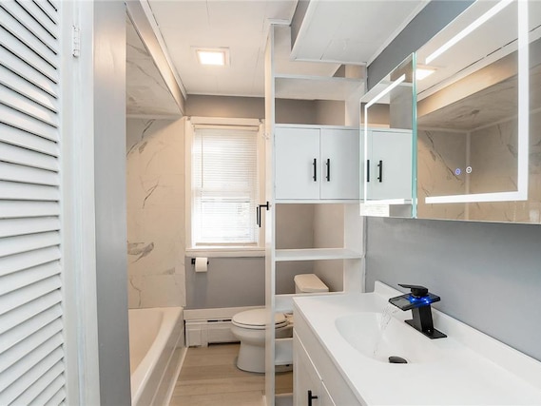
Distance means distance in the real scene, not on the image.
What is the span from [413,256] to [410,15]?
1142 millimetres

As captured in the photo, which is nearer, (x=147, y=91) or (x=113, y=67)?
(x=113, y=67)

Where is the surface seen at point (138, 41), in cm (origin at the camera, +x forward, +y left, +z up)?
(165, 73, 90)

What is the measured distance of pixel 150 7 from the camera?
5.61 ft

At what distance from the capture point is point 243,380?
7.94 feet

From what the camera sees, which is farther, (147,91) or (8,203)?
(147,91)

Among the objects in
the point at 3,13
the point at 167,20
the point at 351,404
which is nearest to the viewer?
the point at 3,13

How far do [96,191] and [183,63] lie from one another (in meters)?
1.74

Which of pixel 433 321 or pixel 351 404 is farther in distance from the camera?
pixel 433 321

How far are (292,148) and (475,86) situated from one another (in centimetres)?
105

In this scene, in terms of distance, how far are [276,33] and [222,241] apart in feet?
6.87

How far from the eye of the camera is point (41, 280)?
802 mm

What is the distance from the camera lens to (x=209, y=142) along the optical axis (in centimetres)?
321

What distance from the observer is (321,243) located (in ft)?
9.96

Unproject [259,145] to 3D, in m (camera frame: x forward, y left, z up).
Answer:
(3.23, 0.12, 0.63)

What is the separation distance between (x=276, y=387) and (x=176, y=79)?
2716 mm

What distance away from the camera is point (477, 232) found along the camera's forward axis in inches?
40.7

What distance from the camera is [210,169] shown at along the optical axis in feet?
10.6

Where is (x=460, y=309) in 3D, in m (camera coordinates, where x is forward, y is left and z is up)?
(1.11, -0.72, -0.40)

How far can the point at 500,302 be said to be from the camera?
946 mm

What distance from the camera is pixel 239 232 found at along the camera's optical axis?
326 centimetres

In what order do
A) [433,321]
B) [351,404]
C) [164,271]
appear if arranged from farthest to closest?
[164,271]
[433,321]
[351,404]

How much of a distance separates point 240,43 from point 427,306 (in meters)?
2.01
